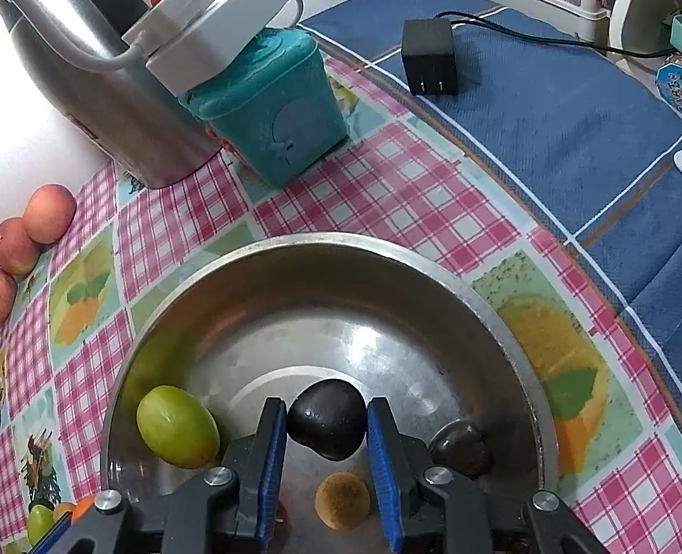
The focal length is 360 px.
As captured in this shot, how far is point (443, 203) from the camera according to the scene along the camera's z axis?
0.201 m

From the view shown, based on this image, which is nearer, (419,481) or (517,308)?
(419,481)

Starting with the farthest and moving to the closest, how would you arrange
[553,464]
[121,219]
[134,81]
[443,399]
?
[121,219], [134,81], [443,399], [553,464]

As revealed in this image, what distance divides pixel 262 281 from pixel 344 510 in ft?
0.403

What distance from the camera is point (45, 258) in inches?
13.86

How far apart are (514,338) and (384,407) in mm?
60

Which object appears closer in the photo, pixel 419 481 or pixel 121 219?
pixel 419 481

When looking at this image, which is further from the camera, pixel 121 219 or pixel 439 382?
pixel 121 219

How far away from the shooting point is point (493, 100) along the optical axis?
225 millimetres

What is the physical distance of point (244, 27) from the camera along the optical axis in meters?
0.164

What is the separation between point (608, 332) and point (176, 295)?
0.763 ft

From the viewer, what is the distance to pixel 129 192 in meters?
0.323

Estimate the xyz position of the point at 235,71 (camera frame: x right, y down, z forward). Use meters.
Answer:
(-0.057, -0.118, 0.175)

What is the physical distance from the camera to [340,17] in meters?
0.349

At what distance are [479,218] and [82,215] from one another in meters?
0.419

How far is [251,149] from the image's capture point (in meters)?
0.207

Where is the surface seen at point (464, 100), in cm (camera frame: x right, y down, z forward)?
(9.1, -13.1, 23.2)

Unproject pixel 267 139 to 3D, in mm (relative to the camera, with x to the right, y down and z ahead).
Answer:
(-43, -84, 205)

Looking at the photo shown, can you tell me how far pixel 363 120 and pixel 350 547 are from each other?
0.891 ft

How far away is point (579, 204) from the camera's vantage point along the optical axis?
0.575ft

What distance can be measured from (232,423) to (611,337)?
8.18 inches

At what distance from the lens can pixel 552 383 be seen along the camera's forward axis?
14.3 centimetres

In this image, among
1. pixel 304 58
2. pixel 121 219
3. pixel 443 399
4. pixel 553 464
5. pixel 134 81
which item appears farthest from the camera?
pixel 121 219
